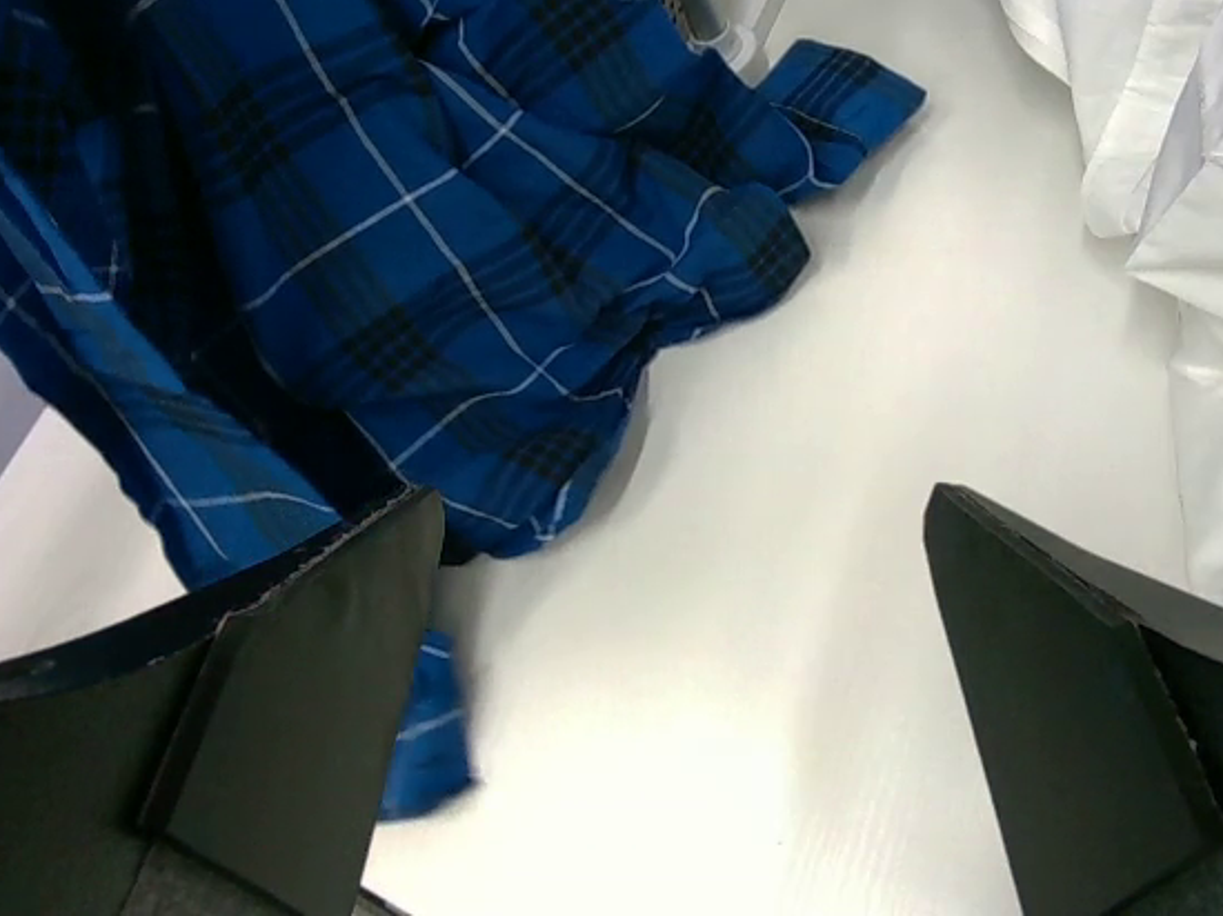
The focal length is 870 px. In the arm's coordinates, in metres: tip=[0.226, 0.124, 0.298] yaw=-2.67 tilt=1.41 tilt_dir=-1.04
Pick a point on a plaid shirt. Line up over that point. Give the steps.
Plaid shirt: pixel (361, 172)
Where the gripper would land: (922, 742)
Gap right in the picture ≈ -0.194 m
Gap up in the picture ≈ 0.230 m
Picture right, in the arm's axes = (cos(yaw), sin(yaw)) = (cos(-2.67), sin(-2.67)) = (-0.891, -0.454)
Picture up, in the arm's axes = (-sin(yaw), cos(yaw)) = (0.454, -0.891)
Move = gap right · picture right + gap up · picture up = -0.194 · (-0.891, -0.454) + 0.230 · (0.454, -0.891) = (0.277, -0.117) m
Goal = tip + move = (0.226, 0.124) + (0.277, -0.117) = (0.503, 0.007) m
Distance to move = √(0.277² + (-0.117)²) = 0.301 m
Lined up before the move (within 0.02 m)? 0.301 ≥ 0.02, so no
